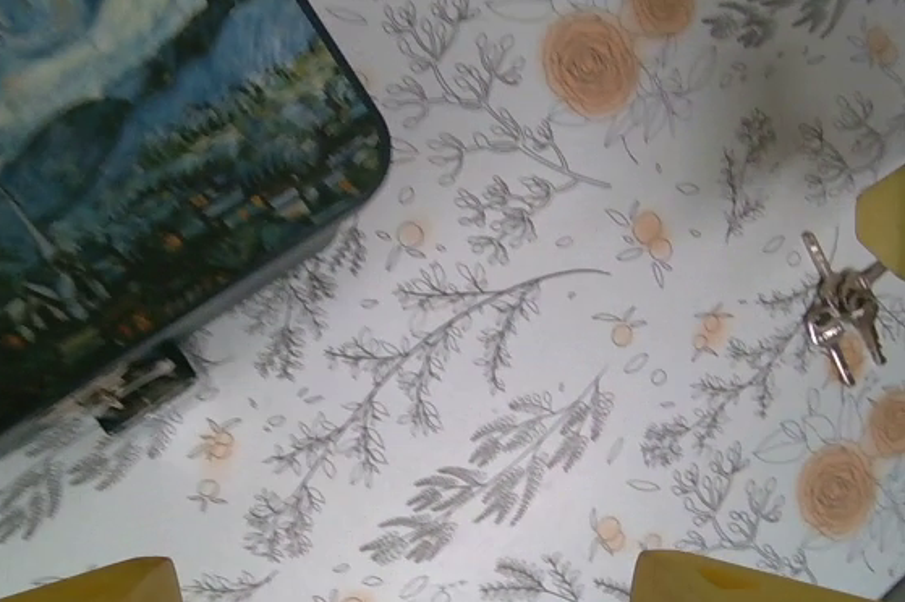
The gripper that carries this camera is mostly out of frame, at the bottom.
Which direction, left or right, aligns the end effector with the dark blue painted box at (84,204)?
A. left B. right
A
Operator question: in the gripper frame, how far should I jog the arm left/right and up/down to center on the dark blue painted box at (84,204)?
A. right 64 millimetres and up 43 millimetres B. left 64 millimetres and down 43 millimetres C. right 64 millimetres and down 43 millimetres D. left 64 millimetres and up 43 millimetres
D
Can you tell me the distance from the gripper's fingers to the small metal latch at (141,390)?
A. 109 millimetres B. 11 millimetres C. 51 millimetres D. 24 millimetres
A
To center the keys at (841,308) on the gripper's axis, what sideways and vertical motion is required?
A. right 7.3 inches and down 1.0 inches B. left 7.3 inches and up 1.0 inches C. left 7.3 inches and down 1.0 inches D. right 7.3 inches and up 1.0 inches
A
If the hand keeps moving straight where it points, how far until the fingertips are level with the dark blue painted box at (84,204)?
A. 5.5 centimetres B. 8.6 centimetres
A
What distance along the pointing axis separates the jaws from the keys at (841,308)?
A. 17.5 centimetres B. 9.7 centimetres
A
